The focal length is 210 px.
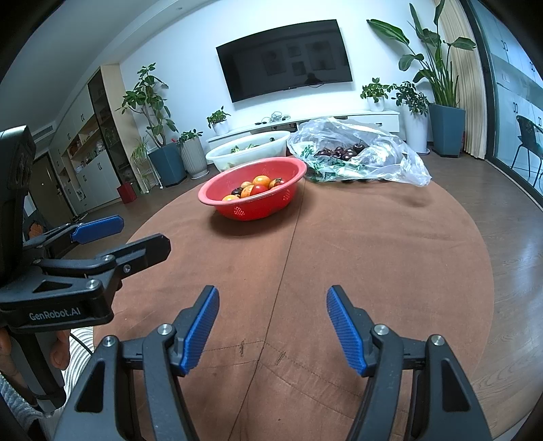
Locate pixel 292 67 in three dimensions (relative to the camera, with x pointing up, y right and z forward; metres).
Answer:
(1.740, 0.213, 1.640)

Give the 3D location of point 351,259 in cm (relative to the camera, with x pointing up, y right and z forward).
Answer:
(-2.8, 9.0, 22.2)

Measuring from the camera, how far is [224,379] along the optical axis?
14.1cm

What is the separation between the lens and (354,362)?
0.066 meters

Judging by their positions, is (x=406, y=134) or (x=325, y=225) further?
(x=406, y=134)

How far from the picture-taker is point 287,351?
15.4 cm

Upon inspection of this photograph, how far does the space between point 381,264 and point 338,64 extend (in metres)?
2.274

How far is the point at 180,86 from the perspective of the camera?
1888 mm

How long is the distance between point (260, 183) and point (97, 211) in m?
4.282

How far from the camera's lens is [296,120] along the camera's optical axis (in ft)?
5.959

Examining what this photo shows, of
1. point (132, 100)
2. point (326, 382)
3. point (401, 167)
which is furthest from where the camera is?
point (132, 100)

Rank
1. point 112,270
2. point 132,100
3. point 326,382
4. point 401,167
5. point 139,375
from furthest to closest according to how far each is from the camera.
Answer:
point 132,100
point 401,167
point 139,375
point 326,382
point 112,270

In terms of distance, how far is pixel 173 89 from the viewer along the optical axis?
1916mm

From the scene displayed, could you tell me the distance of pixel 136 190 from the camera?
2.717 meters

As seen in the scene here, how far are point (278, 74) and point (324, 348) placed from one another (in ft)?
7.782

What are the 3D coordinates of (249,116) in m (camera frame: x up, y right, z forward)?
(1.351, -0.258, 2.089)

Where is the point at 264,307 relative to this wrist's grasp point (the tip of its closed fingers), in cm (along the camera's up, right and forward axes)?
(-3.5, -0.8, 7.0)

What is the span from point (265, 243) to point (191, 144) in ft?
7.600

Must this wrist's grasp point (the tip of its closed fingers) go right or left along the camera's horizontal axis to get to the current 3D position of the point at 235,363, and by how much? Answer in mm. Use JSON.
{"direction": "left", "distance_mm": 33}

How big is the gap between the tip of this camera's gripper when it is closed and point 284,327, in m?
0.067

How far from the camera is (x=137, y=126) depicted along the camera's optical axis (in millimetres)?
2282

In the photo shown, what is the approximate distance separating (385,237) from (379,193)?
4.86 inches

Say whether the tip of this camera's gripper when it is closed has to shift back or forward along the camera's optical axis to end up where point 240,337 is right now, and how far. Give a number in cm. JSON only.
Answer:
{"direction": "forward", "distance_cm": 4.6}

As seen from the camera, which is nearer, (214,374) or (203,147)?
(214,374)

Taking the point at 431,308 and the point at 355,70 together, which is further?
the point at 355,70

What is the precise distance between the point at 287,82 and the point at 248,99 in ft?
1.582

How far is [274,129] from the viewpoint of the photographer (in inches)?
84.79
